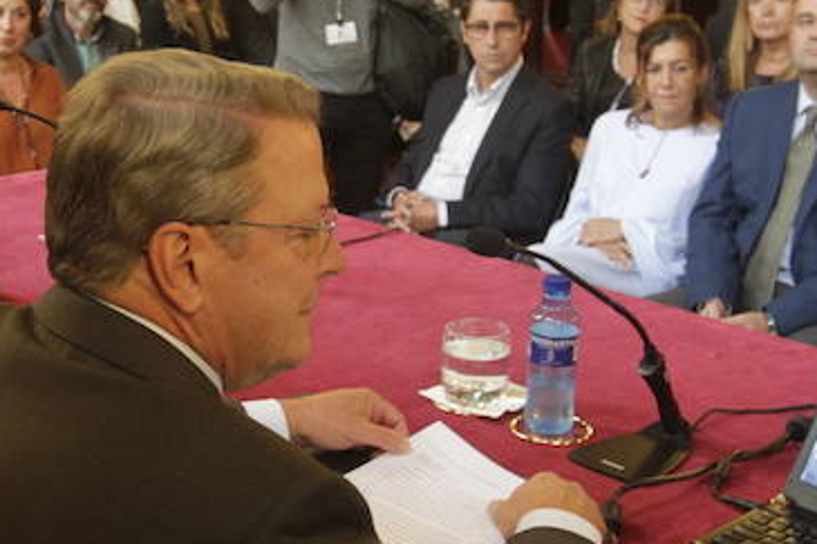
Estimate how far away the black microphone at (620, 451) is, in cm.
174.4
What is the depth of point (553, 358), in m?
1.82
